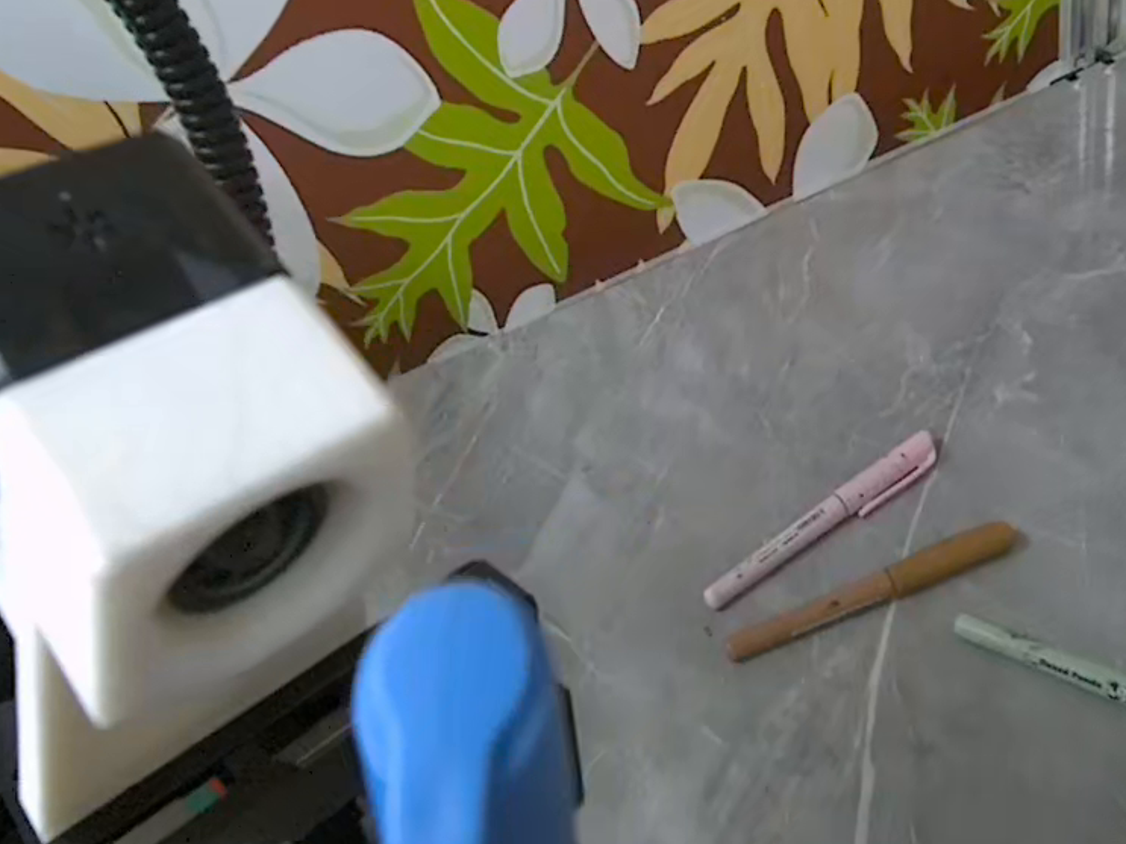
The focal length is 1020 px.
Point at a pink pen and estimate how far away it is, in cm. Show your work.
Position in the image: (914, 458)
Edges: (710, 606), (936, 442)
Size in pixels = sqrt((936 - 710)^2 + (606 - 442)^2) = 279 px
True size ≈ 13.6 cm
Distance = focal length * true size / size in pixels = 1020 * 13.6 / 279 = 49.7 cm
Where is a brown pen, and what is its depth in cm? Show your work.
Position in the image: (985, 540)
Edges: (729, 652), (1016, 529)
Size in pixels = sqrt((1016 - 729)^2 + (652 - 529)^2) = 312 px
True size ≈ 13.8 cm
Distance = focal length * true size / size in pixels = 1020 * 13.8 / 312 = 45.1 cm
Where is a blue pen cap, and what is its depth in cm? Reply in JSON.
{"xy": [429, 767], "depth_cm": 6.0}
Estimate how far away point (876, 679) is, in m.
0.438
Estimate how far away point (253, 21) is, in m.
0.590
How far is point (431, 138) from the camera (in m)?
0.663
